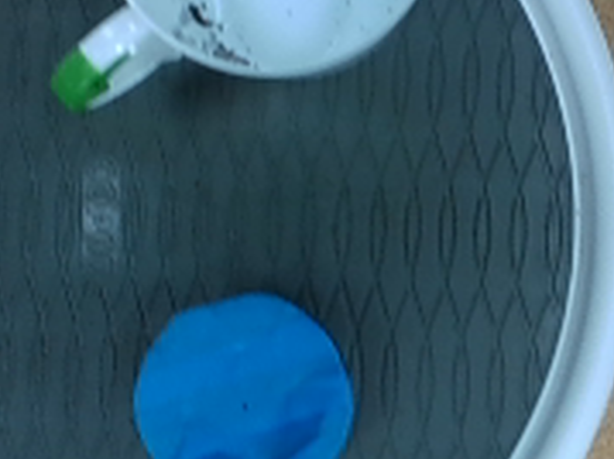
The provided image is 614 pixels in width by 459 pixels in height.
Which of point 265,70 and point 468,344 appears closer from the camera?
point 265,70

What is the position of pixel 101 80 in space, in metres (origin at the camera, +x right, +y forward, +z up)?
(-0.046, 0.235, 0.033)

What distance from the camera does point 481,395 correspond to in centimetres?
30.1

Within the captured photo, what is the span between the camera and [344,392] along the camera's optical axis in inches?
10.35

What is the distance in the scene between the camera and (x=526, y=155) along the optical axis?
0.297 metres

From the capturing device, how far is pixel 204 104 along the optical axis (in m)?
0.302

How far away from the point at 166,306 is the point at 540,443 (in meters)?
0.112

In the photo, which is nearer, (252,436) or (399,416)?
(252,436)

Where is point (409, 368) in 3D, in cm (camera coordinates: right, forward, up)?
(2.9, 30.2, -4.0)

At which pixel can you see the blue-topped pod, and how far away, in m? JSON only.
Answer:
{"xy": [245, 395], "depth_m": 0.267}

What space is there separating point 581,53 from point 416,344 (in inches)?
3.71

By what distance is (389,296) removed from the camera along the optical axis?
0.302 m

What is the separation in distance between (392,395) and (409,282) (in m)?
0.033

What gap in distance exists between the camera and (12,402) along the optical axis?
0.308 m

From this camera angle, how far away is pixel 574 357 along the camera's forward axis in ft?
0.963

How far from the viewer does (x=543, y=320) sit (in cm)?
29.9

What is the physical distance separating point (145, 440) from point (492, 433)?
9.9 centimetres

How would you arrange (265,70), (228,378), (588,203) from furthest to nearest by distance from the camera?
1. (588,203)
2. (228,378)
3. (265,70)
